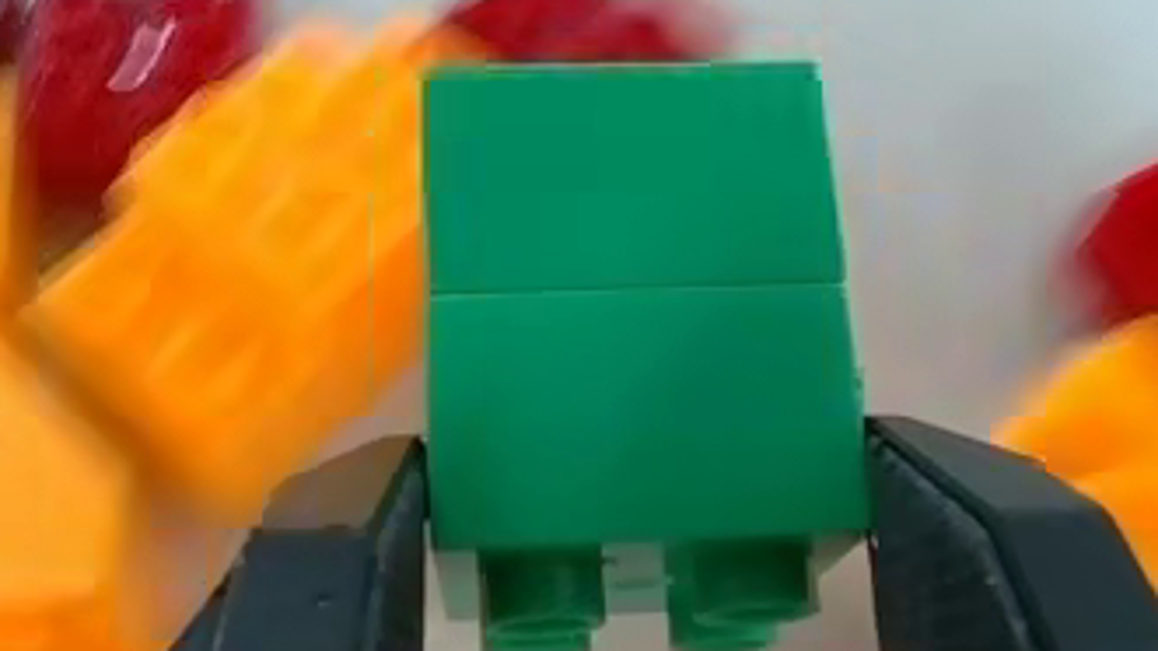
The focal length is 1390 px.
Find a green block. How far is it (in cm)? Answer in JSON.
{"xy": [641, 341], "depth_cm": 9.9}
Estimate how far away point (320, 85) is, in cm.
16.4
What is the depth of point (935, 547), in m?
0.082
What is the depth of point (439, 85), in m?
0.105
